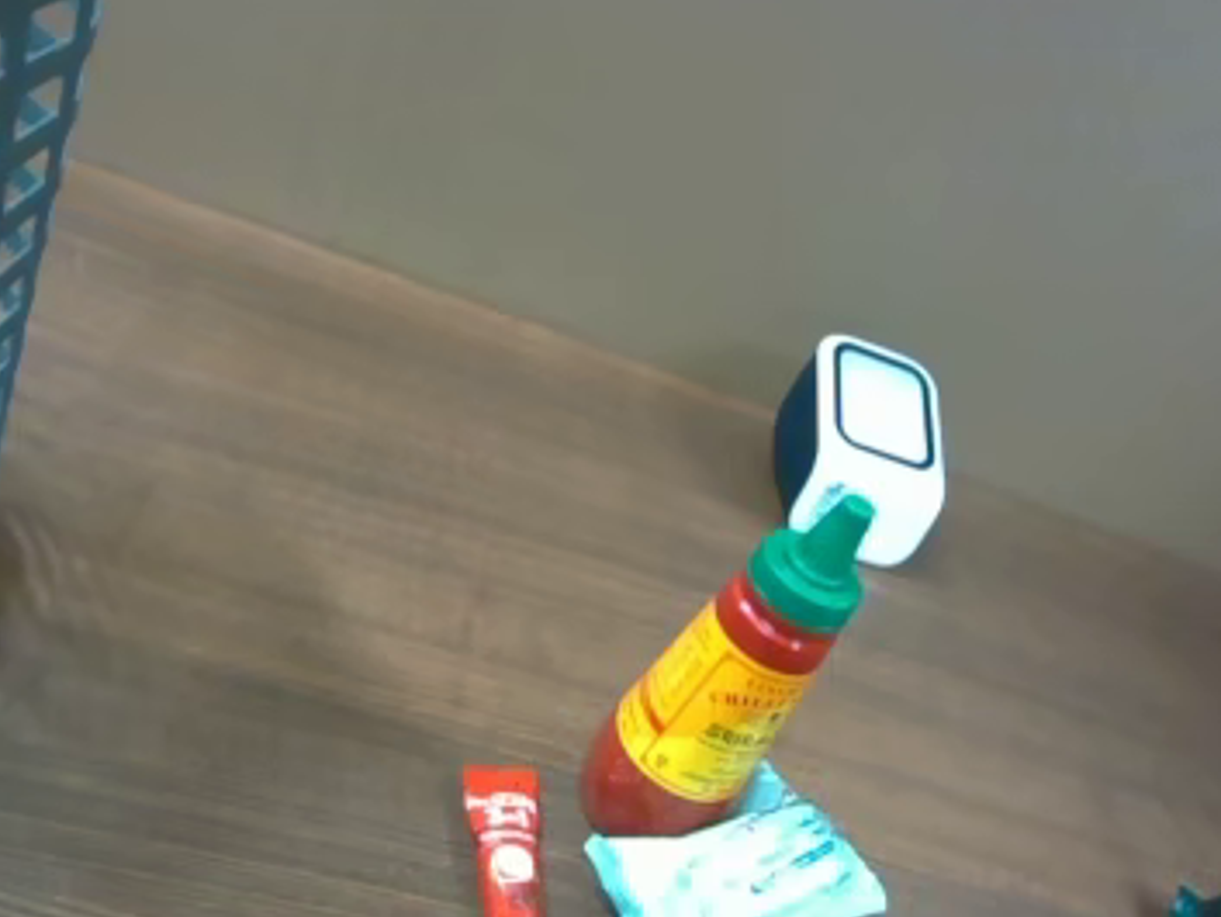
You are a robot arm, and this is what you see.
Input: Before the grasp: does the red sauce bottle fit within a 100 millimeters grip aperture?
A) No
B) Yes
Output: B) Yes
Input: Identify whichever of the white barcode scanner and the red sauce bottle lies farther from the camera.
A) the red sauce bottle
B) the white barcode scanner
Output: B) the white barcode scanner
